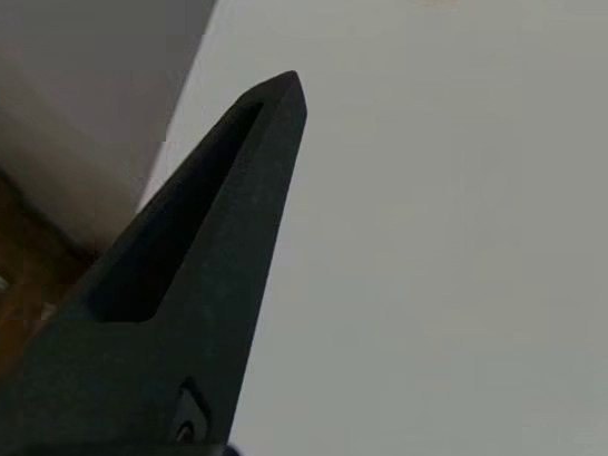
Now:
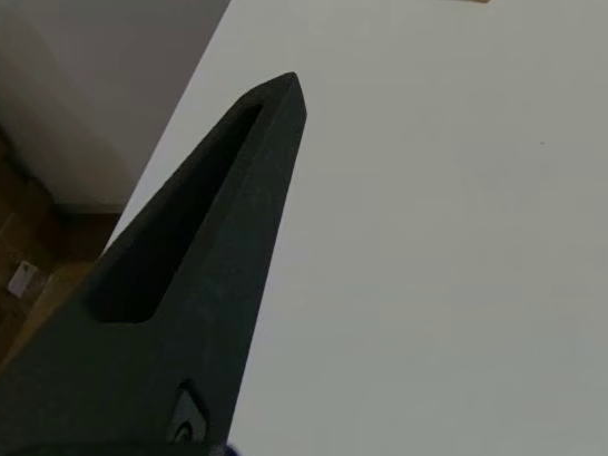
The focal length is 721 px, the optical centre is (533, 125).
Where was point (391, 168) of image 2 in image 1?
[383, 170]
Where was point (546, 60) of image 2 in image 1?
[525, 45]
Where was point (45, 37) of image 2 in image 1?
[37, 83]
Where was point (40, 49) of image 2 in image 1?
[34, 95]
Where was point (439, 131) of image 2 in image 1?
[426, 127]
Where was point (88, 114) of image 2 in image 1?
[90, 153]
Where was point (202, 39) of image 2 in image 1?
[191, 66]
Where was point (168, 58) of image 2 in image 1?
[161, 89]
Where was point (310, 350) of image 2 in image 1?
[322, 356]
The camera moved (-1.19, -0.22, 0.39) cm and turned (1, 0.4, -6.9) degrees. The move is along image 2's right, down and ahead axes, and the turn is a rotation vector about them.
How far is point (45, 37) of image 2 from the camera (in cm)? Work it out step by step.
Match in image 1: (37, 83)
Lens distortion: too large to triangulate
Depth ~ 93.5 cm
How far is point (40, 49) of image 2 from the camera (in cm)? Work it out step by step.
Match in image 1: (34, 95)
Lens distortion: small
Corrected for the turn = (34, 95) rotated by (-1, -0.4, 6.9) degrees = (34, 47)
Disparity in x = 34 - 40 = -6 px, too small to triangulate
Depth ~ 95.0 cm
